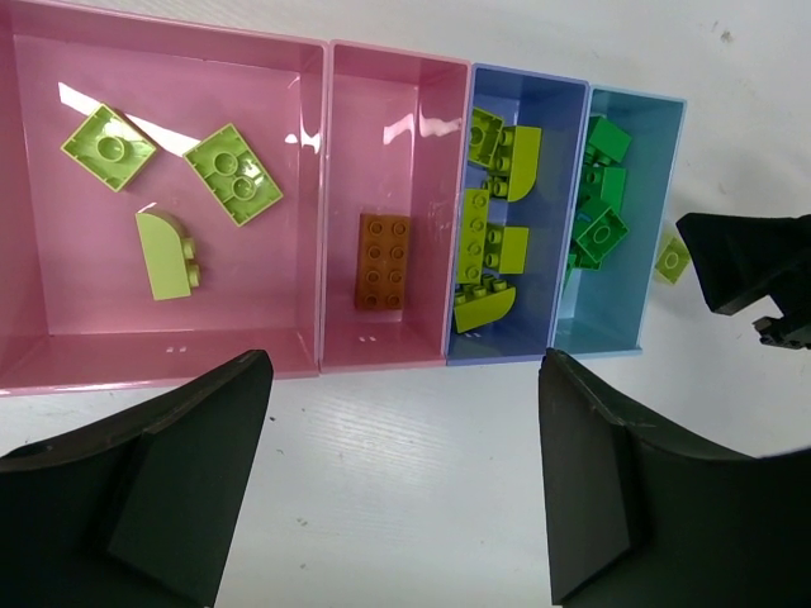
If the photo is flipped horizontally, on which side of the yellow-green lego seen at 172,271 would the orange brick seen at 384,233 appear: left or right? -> Left.
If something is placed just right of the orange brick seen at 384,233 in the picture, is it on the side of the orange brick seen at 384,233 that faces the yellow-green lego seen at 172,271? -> No.
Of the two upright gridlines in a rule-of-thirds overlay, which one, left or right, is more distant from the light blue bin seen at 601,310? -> Left.
